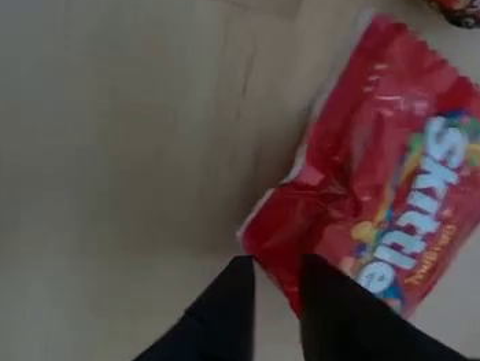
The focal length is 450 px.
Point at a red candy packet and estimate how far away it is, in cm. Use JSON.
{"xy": [414, 153], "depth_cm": 9.8}
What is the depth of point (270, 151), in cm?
11.3
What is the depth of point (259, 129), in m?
0.110
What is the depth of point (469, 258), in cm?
14.0
